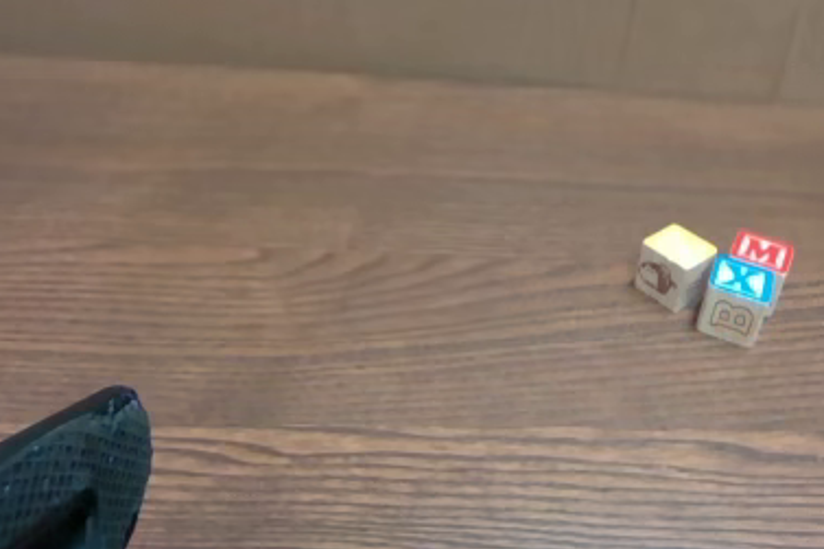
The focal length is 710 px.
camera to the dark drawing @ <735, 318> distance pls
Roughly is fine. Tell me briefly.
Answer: About 35 cm from the camera.
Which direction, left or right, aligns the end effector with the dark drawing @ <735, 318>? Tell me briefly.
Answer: Right, judging by the image.
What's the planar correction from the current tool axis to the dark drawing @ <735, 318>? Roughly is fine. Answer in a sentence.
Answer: The gripper should go 11 cm right and 15 cm down.
